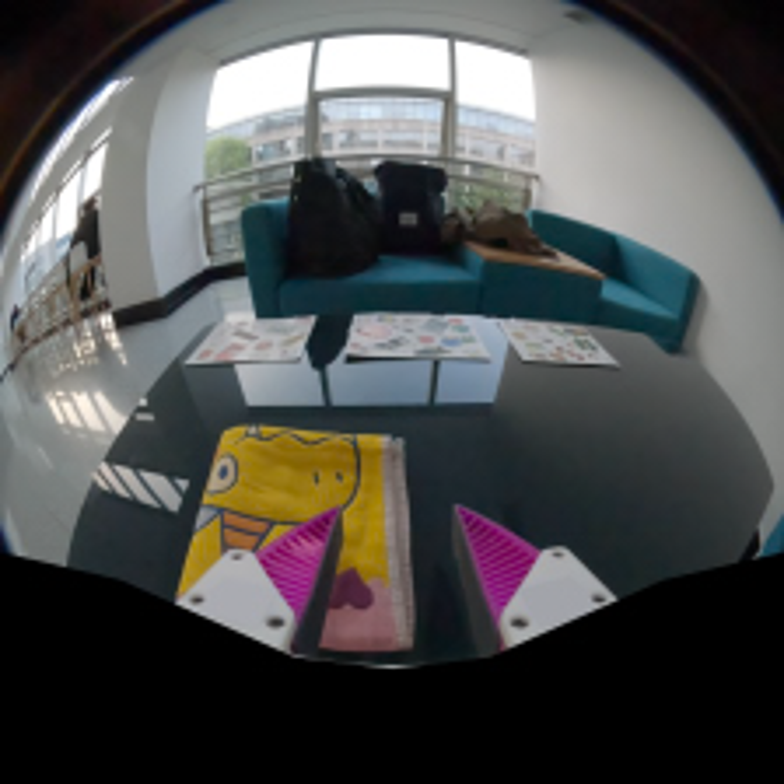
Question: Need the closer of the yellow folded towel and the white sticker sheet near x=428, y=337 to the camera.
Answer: the yellow folded towel

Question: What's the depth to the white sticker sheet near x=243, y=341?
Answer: approximately 471 mm

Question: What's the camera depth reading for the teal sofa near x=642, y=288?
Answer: approximately 1057 mm

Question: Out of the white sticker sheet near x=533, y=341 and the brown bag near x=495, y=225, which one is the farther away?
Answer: the brown bag

